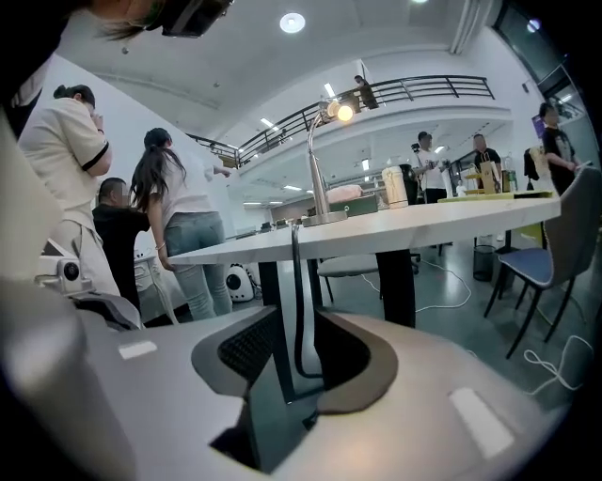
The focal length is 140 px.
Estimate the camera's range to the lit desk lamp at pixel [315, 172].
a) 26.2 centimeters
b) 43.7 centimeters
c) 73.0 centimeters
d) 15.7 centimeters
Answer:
b
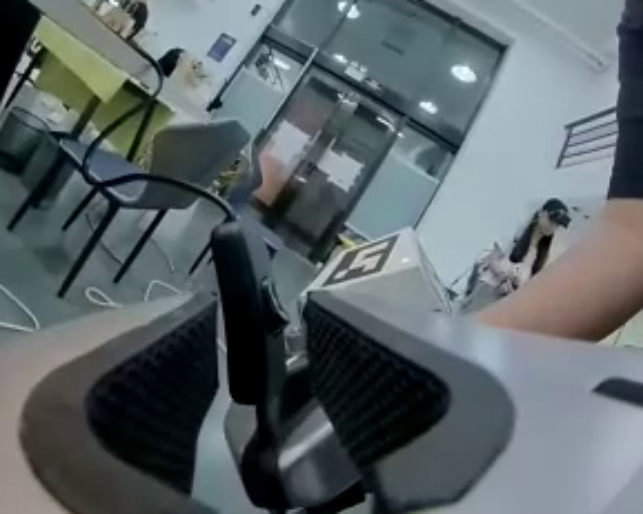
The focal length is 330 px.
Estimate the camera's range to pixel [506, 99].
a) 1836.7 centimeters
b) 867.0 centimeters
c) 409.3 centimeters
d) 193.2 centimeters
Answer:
c
